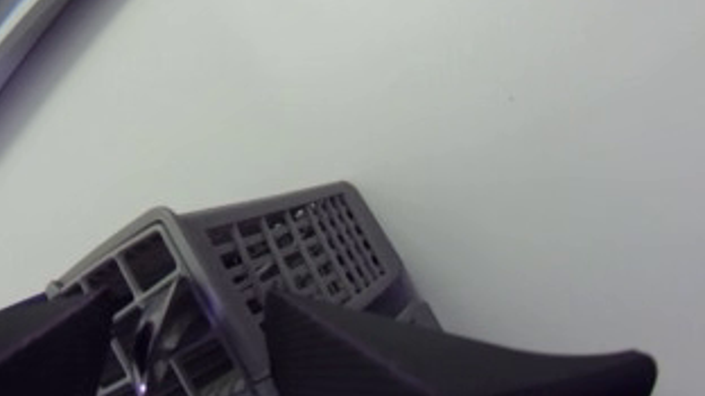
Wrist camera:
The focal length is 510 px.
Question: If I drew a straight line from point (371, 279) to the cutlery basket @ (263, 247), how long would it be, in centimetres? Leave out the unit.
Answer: 5.7

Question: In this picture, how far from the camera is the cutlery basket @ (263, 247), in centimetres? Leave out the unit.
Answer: 15.4

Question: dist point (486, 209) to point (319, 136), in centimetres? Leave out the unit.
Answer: 8.2

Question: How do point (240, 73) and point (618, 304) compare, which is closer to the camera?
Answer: point (618, 304)

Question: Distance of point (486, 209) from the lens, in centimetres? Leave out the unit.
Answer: 20.8

